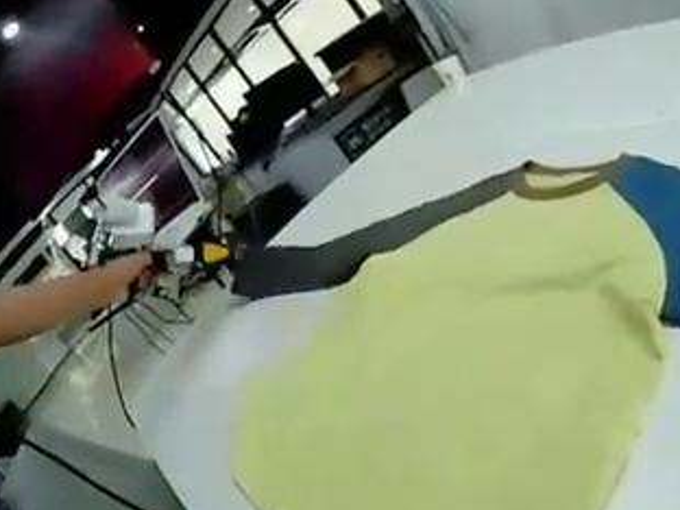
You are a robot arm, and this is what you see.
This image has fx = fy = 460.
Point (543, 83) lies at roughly 78.1cm from the camera.
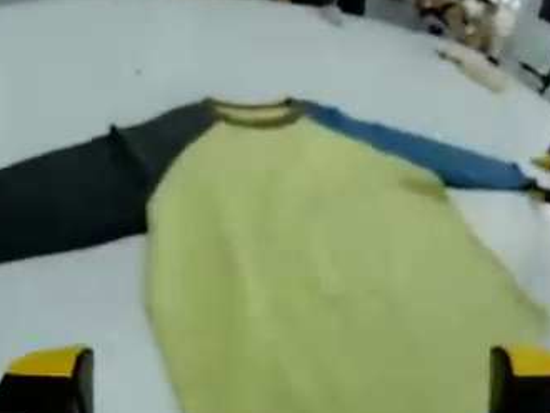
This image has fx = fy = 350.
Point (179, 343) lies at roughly 22.0cm from the camera.
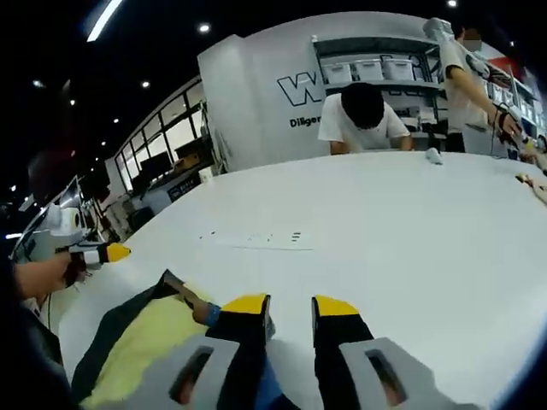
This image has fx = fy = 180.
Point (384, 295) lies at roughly 18.5cm from the camera.
